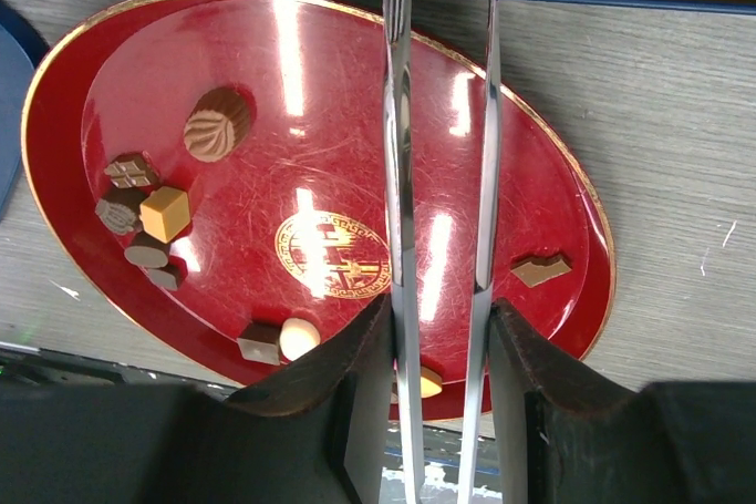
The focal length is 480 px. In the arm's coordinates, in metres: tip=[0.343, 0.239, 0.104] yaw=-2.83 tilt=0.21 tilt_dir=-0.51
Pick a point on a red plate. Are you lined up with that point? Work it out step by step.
Red plate: at (280, 44)
Going straight down, the gripper lands at: (470, 153)
Error right in the image ~ -0.078 m
Error up in the image ~ 0.045 m
Image right, in the arm's axes = (cos(yaw), sin(yaw)) = (cos(-2.83), sin(-2.83)) = (-0.952, -0.307)
Image up, in the arm's axes = (-sin(yaw), cos(yaw)) = (0.307, -0.952)
Move = error right * image right + error up * image up = -0.078 * (-0.952, -0.307) + 0.045 * (0.307, -0.952) = (0.088, -0.019) m
New position = tip + move = (0.343, 0.239) + (0.088, -0.019) = (0.431, 0.220) m
Distance to move = sqrt(0.088**2 + (-0.019)**2) = 0.090 m
Lined up (within 0.02 m)? 0.090 >= 0.02, so no
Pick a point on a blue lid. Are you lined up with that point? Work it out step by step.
Blue lid: at (16, 47)
Going straight down, the gripper lands at: (470, 153)
Error right in the image ~ -0.201 m
Error up in the image ~ 0.038 m
Image right, in the arm's axes = (cos(yaw), sin(yaw)) = (cos(-2.83), sin(-2.83)) = (-0.952, -0.307)
Image up, in the arm's axes = (-sin(yaw), cos(yaw)) = (0.307, -0.952)
Move = error right * image right + error up * image up = -0.201 * (-0.952, -0.307) + 0.038 * (0.307, -0.952) = (0.203, 0.026) m
New position = tip + move = (0.343, 0.239) + (0.203, 0.026) = (0.546, 0.265) m
Distance to move = sqrt(0.203**2 + 0.026**2) = 0.205 m
Lined up (within 0.02 m)? 0.205 >= 0.02, so no
